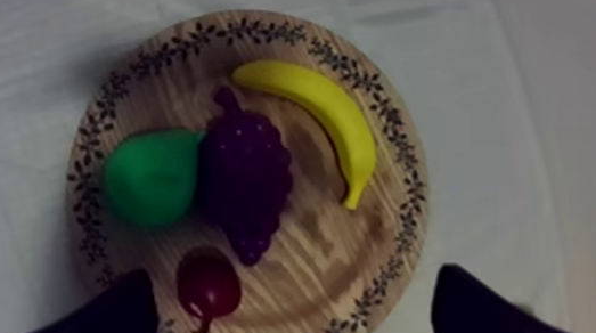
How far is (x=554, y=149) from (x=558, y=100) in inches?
2.33

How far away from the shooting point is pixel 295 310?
351 millimetres

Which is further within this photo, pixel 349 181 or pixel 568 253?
pixel 568 253

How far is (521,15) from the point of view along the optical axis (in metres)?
0.448

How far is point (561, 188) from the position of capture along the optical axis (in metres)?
0.464

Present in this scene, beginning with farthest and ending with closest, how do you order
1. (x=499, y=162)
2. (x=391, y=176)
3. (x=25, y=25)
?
1. (x=499, y=162)
2. (x=391, y=176)
3. (x=25, y=25)

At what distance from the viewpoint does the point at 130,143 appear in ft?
0.934

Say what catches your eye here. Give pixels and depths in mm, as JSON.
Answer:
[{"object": "grapes", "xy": [245, 183], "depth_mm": 303}]

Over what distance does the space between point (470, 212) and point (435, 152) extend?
2.87 inches

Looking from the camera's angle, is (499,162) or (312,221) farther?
(499,162)

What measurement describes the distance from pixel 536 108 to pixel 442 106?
0.474 ft

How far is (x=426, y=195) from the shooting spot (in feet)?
1.284

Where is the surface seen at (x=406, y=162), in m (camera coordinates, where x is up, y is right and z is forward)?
(0.004, 0.096, 0.387)

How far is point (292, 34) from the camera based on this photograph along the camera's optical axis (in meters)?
0.364

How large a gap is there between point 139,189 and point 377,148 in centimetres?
20.5

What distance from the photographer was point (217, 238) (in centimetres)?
33.6

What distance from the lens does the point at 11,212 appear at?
0.943 ft

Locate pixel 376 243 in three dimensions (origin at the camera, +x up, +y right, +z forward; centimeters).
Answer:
(-6.6, 6.8, 37.6)
